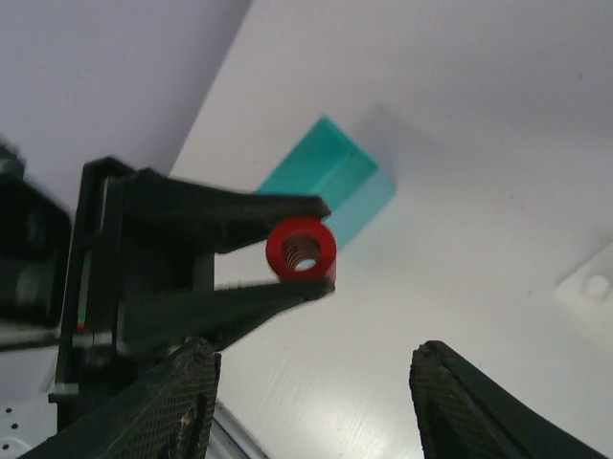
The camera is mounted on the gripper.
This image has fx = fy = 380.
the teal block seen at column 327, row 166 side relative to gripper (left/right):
right
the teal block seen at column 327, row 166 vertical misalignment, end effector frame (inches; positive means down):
2.5
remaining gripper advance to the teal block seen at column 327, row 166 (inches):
15.2
